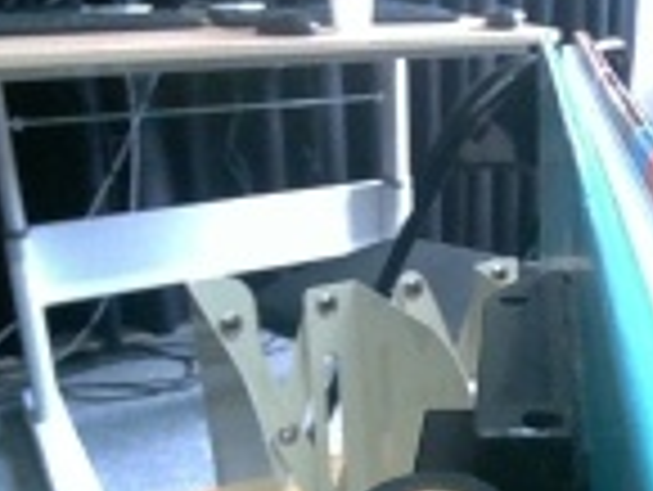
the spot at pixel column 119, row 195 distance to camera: 2.25 m.
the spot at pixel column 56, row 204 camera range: 2.20 m.
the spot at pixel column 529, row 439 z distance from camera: 0.09 m.
